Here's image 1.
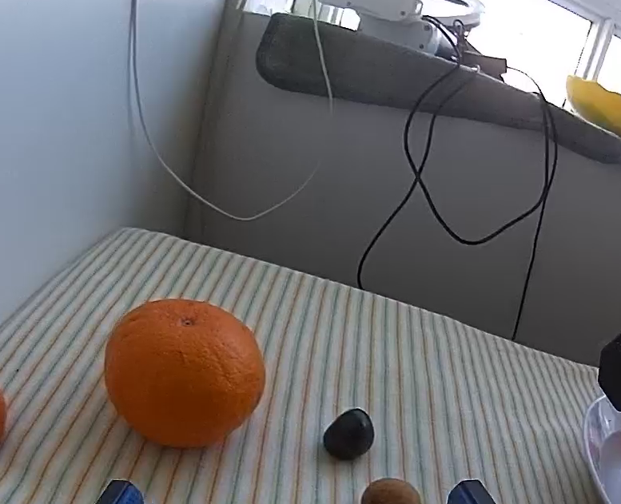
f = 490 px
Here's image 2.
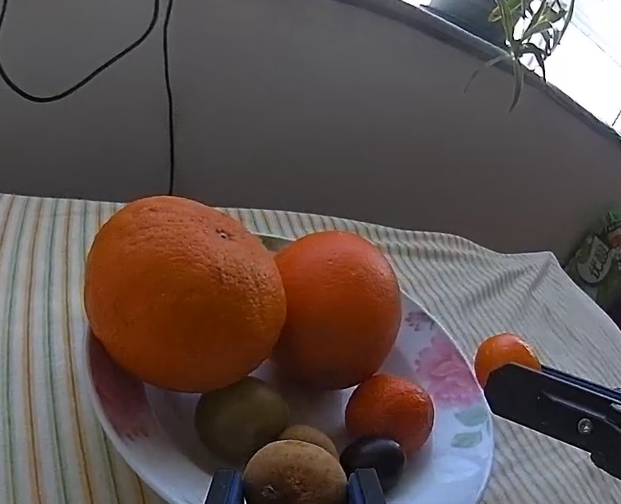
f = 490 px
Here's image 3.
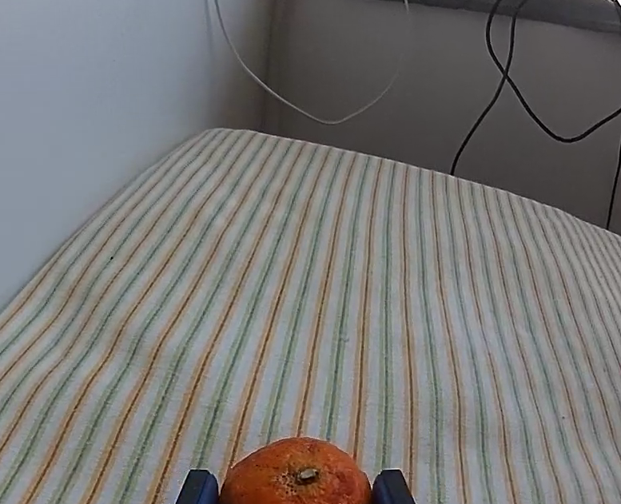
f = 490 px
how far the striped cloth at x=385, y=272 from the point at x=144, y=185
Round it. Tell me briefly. About 14 centimetres apart.
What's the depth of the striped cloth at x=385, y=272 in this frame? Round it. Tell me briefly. Maybe 22 centimetres.
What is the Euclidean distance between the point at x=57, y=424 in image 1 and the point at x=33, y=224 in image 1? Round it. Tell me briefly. roughly 12 centimetres
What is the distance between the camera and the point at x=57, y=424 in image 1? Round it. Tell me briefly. Roughly 19 centimetres.
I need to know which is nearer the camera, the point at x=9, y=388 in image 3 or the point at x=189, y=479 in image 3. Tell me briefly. the point at x=189, y=479 in image 3
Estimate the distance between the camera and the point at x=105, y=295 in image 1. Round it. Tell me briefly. Roughly 28 centimetres.
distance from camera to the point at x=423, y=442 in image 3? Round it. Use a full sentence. The camera is 15 centimetres from the point at x=423, y=442 in image 3.
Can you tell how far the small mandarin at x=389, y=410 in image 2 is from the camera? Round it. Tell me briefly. Maybe 18 centimetres.
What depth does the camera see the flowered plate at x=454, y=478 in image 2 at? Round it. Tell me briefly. Estimated at 17 centimetres.
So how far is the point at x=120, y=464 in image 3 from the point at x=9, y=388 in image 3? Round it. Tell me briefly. Close to 5 centimetres.
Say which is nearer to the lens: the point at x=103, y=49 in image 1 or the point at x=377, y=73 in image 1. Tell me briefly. The closer one is the point at x=103, y=49 in image 1.
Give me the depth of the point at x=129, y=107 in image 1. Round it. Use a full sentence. The camera is 34 centimetres from the point at x=129, y=107 in image 1.
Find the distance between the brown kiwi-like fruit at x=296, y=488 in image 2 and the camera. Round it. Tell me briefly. It's 10 centimetres away.
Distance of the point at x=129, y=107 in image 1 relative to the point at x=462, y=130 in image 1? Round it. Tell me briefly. The distance is about 32 centimetres.
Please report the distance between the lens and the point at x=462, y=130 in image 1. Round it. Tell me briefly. Maybe 48 centimetres.
